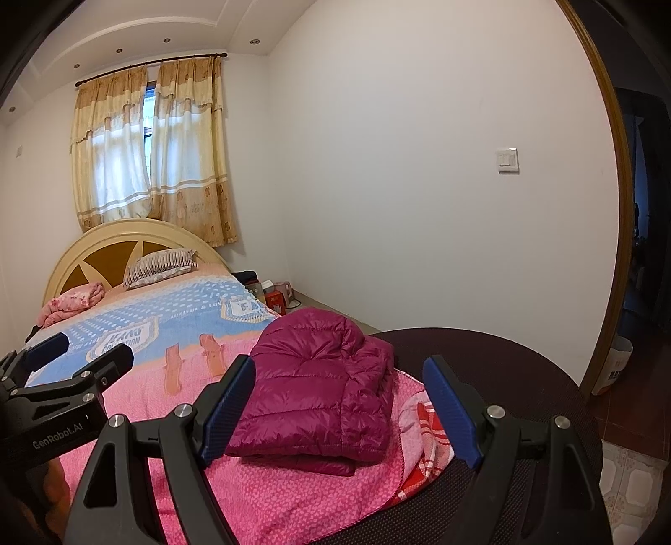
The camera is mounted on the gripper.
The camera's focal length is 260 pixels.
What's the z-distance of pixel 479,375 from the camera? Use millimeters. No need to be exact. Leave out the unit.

408

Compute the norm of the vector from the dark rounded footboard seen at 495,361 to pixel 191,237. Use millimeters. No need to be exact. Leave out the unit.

2107

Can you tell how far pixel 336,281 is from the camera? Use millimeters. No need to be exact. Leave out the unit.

1802

